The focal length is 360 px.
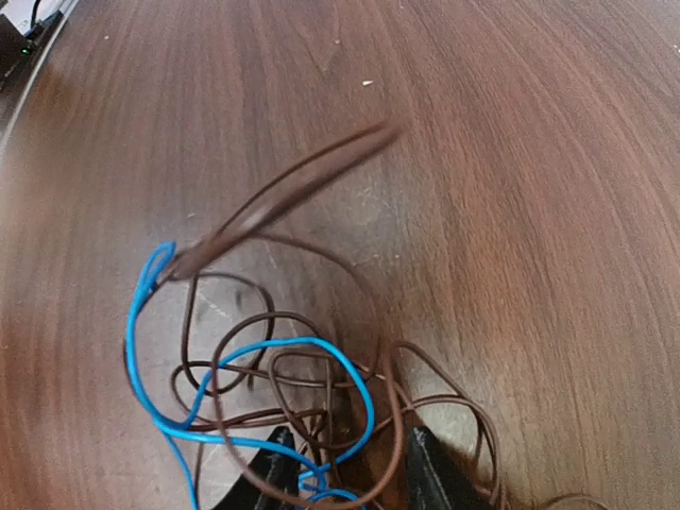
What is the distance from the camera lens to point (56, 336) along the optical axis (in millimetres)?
133

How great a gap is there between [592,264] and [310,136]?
12.6 centimetres

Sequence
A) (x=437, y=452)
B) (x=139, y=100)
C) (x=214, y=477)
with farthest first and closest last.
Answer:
(x=139, y=100) → (x=214, y=477) → (x=437, y=452)

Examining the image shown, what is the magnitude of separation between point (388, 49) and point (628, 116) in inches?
5.14

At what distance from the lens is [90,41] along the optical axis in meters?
0.226

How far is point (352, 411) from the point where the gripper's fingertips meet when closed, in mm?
19

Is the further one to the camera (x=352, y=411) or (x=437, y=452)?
(x=352, y=411)

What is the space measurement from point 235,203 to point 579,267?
138 mm

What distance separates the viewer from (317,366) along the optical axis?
0.384 feet

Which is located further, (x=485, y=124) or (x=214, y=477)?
(x=485, y=124)

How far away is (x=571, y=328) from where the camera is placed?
0.358ft

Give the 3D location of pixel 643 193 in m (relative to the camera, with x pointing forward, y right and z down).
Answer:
(0.121, 0.133, -0.026)

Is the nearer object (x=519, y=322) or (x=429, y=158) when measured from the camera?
(x=519, y=322)

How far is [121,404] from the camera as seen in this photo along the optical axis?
119 millimetres

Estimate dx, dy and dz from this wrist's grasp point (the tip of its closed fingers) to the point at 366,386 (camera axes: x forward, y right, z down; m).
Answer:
(0.020, 0.005, -0.011)

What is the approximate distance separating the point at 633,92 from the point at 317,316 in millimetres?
201

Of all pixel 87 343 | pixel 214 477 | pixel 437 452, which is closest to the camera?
pixel 437 452

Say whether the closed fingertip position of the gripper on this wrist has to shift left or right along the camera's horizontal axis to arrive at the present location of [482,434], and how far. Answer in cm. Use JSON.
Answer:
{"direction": "right", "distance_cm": 4.3}

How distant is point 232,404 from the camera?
0.379 feet

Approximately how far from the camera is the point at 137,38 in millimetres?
208

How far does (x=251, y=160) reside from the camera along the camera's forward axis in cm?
14.9

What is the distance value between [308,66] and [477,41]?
9.1 cm

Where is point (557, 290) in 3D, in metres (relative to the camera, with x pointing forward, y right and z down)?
(0.115, 0.077, 0.014)

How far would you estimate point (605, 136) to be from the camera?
0.436 ft

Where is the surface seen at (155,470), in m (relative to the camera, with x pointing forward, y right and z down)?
(0.109, -0.074, 0.084)

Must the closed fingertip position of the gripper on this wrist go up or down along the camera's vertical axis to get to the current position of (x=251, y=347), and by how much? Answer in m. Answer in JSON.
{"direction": "up", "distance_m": 0.021}
